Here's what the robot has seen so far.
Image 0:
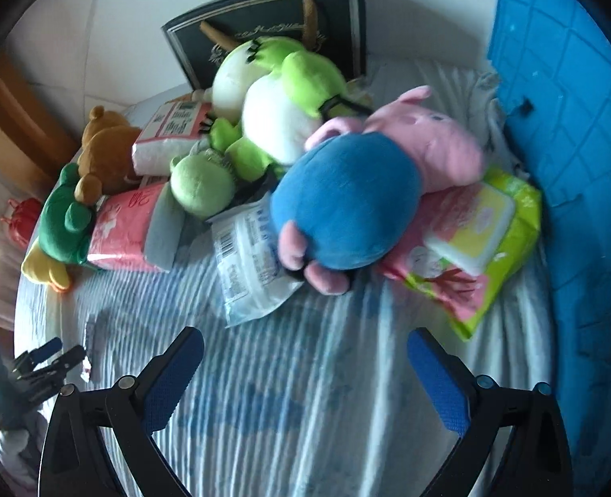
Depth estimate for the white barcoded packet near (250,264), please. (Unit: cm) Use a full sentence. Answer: The white barcoded packet near (250,264) lies at roughly 19.3 centimetres from the camera.
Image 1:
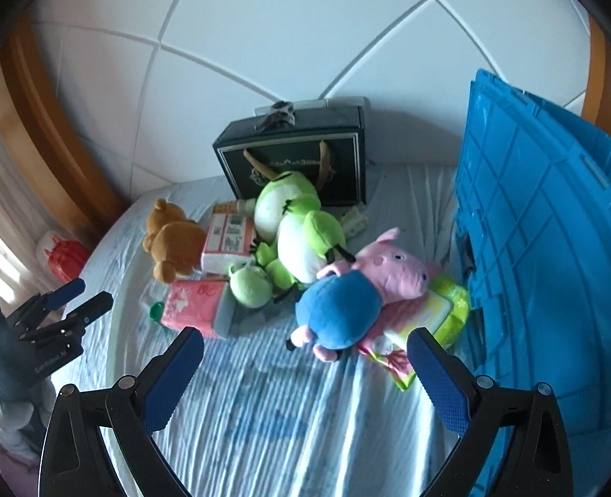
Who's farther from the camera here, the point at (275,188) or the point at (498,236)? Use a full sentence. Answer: For the point at (275,188) versus the point at (498,236), the deeper object is the point at (275,188).
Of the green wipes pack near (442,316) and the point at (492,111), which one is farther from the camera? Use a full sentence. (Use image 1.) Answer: For the point at (492,111) versus the green wipes pack near (442,316), the deeper object is the green wipes pack near (442,316).
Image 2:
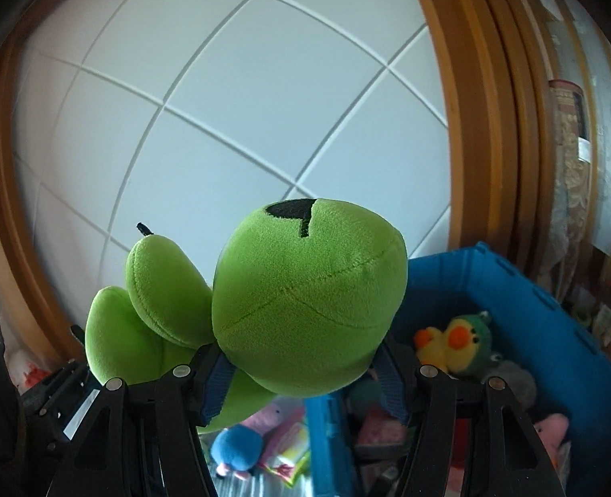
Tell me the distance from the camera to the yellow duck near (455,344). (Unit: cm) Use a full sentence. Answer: The yellow duck near (455,344) is at a depth of 36.9 centimetres.
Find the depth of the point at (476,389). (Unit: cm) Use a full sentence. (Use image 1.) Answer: The point at (476,389) is at a depth of 5.8 centimetres.
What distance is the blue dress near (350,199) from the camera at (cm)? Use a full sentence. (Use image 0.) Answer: Along the camera's viewing axis, the blue dress near (350,199) is 13.7 centimetres out.
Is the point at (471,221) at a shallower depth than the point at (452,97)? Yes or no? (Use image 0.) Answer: yes
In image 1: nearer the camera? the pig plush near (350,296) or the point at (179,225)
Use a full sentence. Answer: Of the pig plush near (350,296) and the point at (179,225), nearest the camera position is the pig plush near (350,296).
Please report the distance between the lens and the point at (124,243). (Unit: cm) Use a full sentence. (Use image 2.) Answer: The point at (124,243) is at a depth of 60.8 centimetres.
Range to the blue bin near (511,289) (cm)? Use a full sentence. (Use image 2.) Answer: From the lens, the blue bin near (511,289) is about 33.4 centimetres away.
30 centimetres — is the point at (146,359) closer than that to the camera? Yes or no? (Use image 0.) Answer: yes
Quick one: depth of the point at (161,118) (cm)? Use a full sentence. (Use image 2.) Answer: The distance between the camera and the point at (161,118) comes out to 49.6 centimetres.
